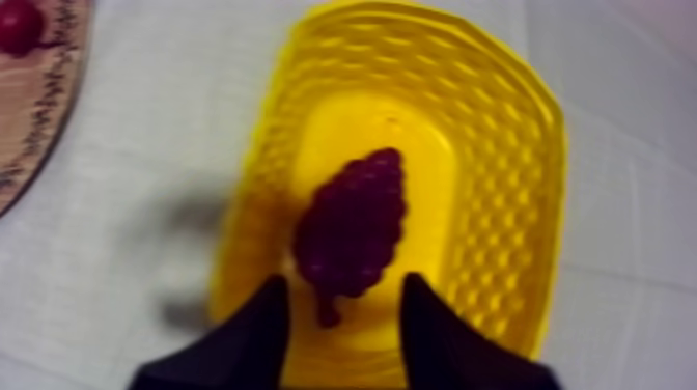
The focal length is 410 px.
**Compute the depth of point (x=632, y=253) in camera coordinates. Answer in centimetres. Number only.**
36.4

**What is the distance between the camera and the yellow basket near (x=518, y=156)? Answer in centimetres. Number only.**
26.8

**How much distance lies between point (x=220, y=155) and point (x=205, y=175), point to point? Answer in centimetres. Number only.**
1.8

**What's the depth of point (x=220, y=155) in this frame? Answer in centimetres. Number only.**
27.5

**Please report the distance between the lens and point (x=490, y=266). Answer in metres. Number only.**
0.265

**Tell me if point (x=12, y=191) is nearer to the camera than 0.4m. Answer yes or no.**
yes

